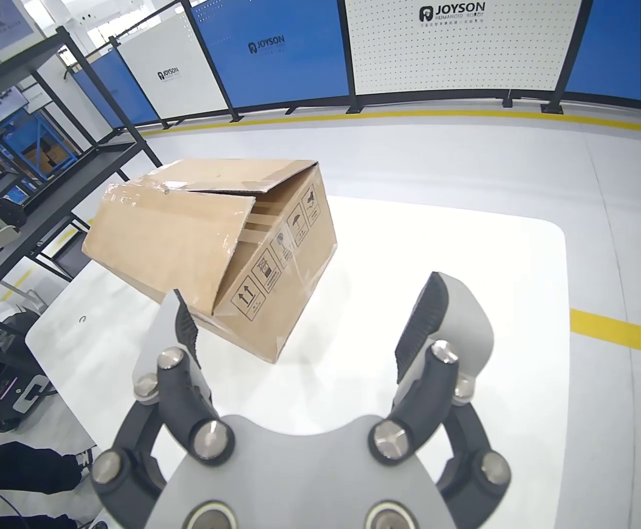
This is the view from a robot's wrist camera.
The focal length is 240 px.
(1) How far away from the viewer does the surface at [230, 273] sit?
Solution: It's about 0.25 meters away.
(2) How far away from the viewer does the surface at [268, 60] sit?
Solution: It's about 2.09 meters away.
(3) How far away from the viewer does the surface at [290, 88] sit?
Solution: It's about 2.22 meters away.
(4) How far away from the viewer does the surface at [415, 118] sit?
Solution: It's about 1.79 meters away.
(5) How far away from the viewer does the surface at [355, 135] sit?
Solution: It's about 1.86 meters away.
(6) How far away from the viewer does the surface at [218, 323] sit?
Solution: It's about 0.25 meters away.
